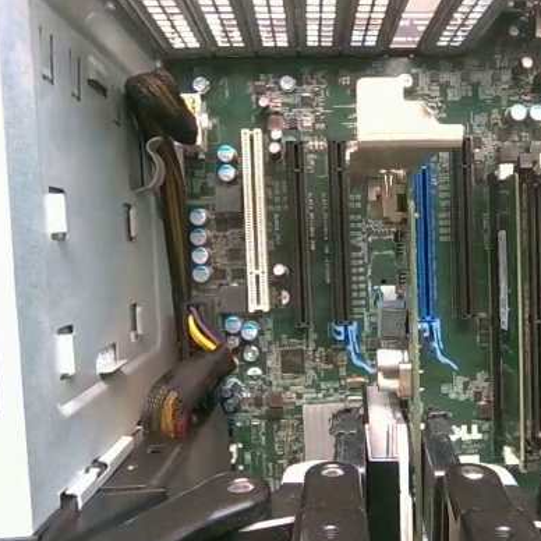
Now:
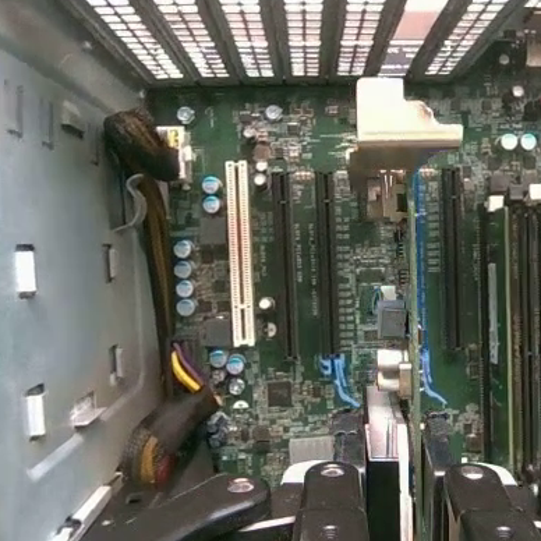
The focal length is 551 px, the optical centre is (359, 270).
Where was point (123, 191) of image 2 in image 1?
[142, 154]
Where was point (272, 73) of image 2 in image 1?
[287, 42]
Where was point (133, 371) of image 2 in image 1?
[151, 332]
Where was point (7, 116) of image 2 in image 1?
[41, 61]
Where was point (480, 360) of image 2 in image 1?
[490, 328]
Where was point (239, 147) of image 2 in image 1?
[253, 117]
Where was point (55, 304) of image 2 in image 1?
[82, 251]
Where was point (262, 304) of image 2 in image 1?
[276, 271]
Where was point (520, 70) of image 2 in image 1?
[530, 42]
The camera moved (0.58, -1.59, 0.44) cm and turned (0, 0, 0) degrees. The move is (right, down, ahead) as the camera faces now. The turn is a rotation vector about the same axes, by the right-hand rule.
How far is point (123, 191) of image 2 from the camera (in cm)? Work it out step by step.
Match in image 1: (142, 154)
Lens distortion: small
Corrected for the turn = (142, 154) rotated by (0, 0, 0) degrees = (142, 154)
Parallax in y = 154 - 191 = -37 px
Pixels from centre = 154 - 270 = -116 px
Depth = (focal length × move down - pixels from centre × move ahead) / parallax = (551 × (-1.59) - (-116) × 0.44) / (-37) = (-876.09 - (-51.04)) / (-37) = -825.05 / (-37) = 22.3 cm
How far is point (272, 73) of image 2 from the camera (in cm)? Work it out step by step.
Match in image 1: (287, 42)
Lens distortion: small
Corrected for the turn = (287, 42) rotated by (0, 0, 0) degrees = (287, 42)
Parallax in y = 42 - 73 = -31 px
Pixels from centre = 42 - 270 = -228 px
Depth = (focal length × move down - pixels from centre × move ahead) / parallax = (551 × (-1.59) - (-228) × 0.44) / (-31) = (-876.09 - (-100.32)) / (-31) = -775.77 / (-31) = 25.0 cm
